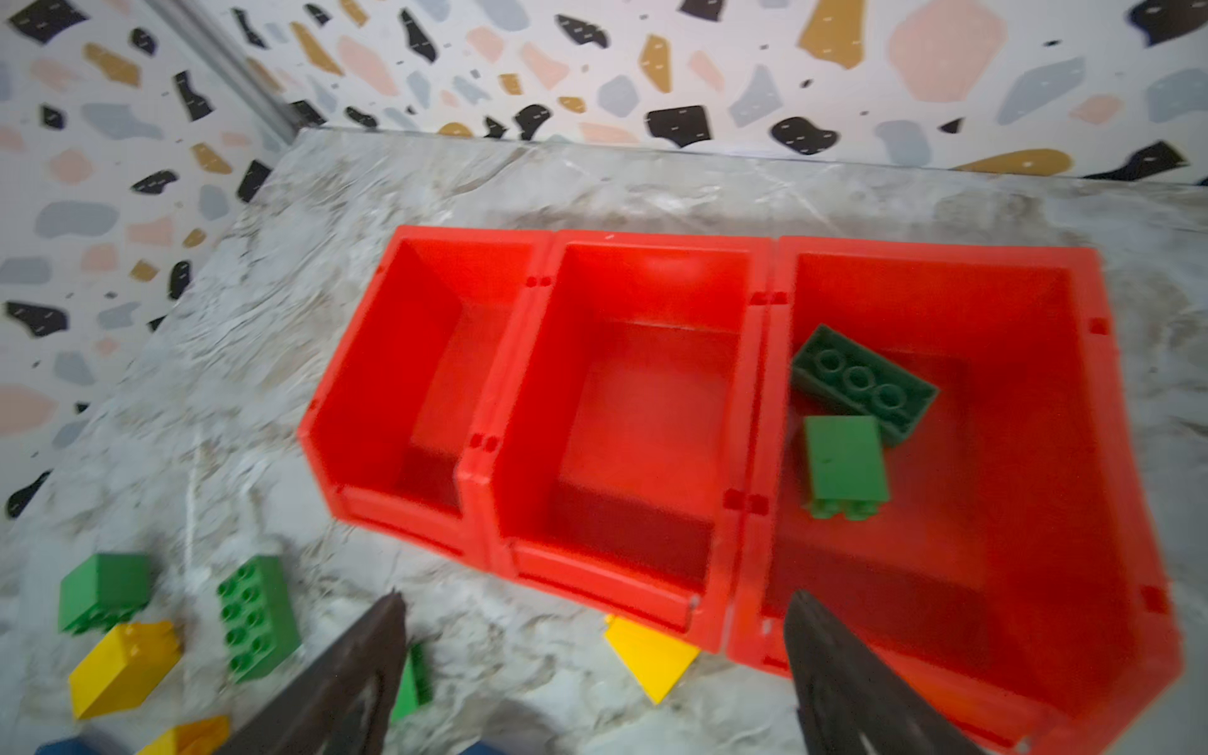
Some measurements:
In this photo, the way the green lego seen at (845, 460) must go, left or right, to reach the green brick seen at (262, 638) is left.
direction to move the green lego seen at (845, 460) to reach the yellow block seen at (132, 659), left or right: left
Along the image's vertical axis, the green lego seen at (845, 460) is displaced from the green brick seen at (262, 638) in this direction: up.
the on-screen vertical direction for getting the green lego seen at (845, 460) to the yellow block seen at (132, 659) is down
